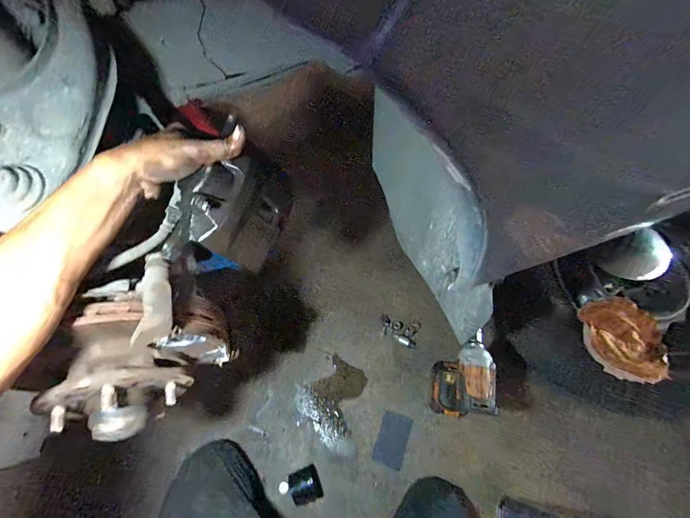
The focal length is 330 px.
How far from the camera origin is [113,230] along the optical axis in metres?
0.320

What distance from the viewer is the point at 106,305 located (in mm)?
332

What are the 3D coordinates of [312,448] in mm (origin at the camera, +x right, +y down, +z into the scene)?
(-74, 445, 778)

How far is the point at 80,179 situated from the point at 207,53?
0.889 ft

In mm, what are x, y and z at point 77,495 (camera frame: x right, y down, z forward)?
(-522, 463, 647)

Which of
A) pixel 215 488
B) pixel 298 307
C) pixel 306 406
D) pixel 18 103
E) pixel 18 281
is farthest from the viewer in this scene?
pixel 298 307

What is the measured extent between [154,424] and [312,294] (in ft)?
1.565

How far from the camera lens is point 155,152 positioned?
1.074ft

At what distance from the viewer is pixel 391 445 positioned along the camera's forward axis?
780 millimetres

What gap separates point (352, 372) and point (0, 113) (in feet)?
2.560

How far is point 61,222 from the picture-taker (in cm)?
28.6

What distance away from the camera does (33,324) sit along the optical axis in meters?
0.271

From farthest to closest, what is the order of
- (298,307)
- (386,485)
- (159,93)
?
(298,307) → (386,485) → (159,93)

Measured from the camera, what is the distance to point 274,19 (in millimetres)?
465

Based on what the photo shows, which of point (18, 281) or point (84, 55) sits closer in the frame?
point (18, 281)

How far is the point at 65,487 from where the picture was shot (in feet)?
2.119

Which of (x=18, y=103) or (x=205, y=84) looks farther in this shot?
(x=205, y=84)

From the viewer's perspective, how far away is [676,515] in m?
0.374

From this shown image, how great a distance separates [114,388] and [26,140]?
0.852 ft

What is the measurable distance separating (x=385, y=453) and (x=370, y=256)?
19.59 inches

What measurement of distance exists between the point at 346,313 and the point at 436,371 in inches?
11.04

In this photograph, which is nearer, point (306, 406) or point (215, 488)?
point (215, 488)

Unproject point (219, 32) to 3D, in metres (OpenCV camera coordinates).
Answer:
(-0.168, -0.304, 0.449)
